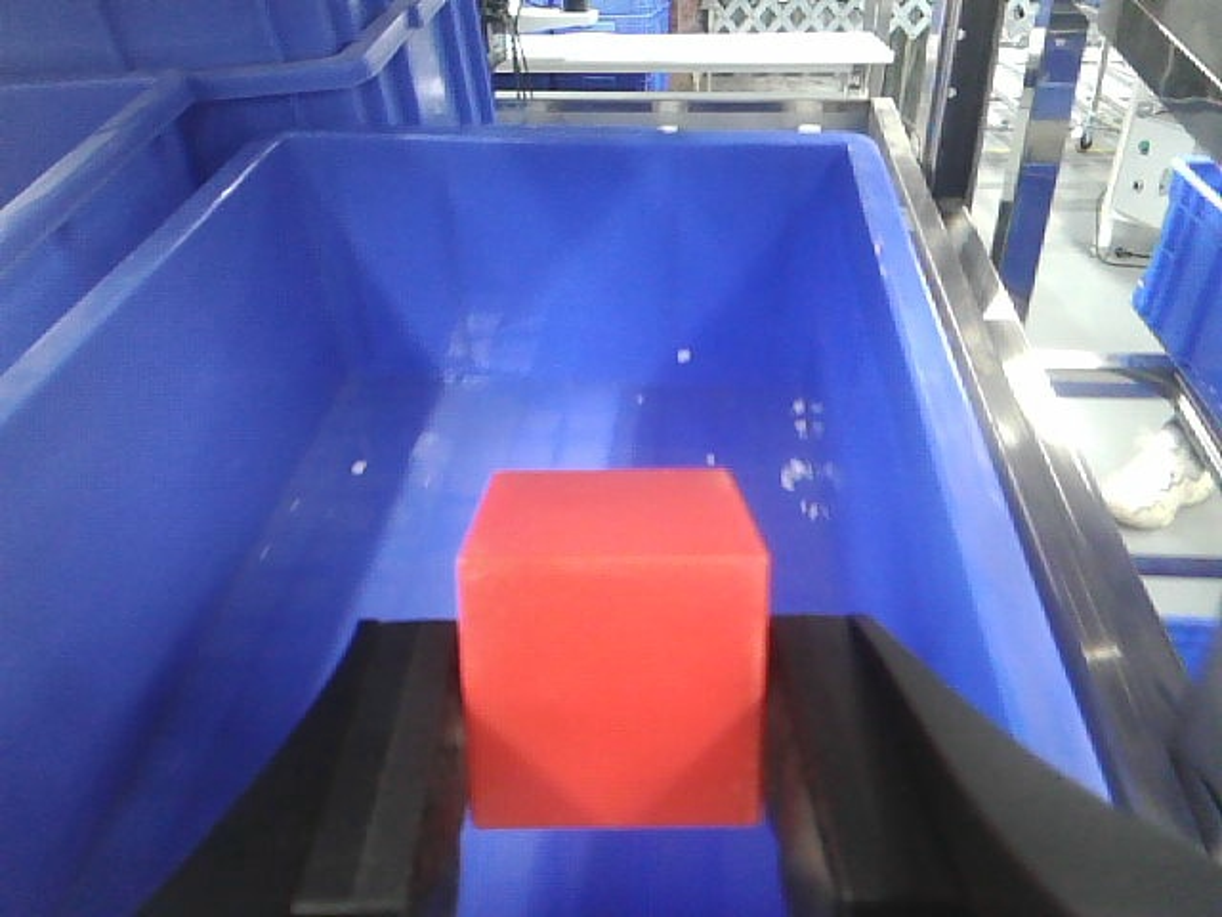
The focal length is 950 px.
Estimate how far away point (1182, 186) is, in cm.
100.7
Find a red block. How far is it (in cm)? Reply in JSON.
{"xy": [615, 639], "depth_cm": 10.5}
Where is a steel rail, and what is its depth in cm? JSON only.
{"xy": [1041, 461], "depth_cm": 52.3}
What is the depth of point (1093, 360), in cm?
106.8
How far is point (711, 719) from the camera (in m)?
0.108
